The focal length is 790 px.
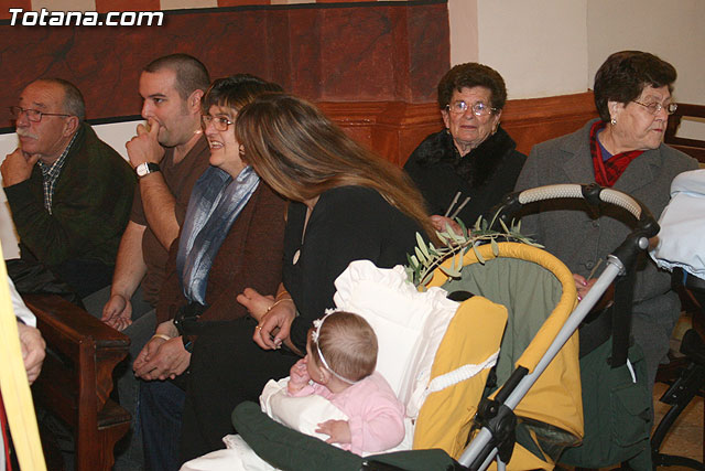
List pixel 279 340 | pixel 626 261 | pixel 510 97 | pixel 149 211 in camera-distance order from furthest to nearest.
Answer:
pixel 510 97, pixel 149 211, pixel 279 340, pixel 626 261

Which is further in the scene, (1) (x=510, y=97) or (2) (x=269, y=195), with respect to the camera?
(1) (x=510, y=97)

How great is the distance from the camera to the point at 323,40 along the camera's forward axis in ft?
14.8

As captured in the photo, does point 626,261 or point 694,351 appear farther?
point 694,351

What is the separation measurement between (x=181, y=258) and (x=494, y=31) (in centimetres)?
208

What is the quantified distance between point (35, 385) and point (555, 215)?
192 centimetres

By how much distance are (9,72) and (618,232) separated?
3.23 meters

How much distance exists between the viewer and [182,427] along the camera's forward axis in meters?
2.69

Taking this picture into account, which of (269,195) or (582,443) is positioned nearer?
(582,443)

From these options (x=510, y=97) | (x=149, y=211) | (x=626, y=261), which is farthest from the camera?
(x=510, y=97)

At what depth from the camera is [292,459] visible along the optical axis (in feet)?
5.89

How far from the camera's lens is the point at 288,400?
2066 millimetres

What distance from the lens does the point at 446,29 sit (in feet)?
14.0

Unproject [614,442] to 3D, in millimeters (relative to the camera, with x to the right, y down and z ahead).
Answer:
(733, 581, 2203)

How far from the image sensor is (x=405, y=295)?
199 cm

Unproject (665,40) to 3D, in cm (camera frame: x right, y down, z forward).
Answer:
(221, -138, 555)

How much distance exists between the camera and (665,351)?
2.72 meters

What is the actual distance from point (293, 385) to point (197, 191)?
118 cm

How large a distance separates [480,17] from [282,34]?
4.18 ft

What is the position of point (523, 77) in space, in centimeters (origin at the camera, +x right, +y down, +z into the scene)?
(91, -84, 419)

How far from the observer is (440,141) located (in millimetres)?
3492

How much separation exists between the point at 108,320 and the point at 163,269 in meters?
0.32

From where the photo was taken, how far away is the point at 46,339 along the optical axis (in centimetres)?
247
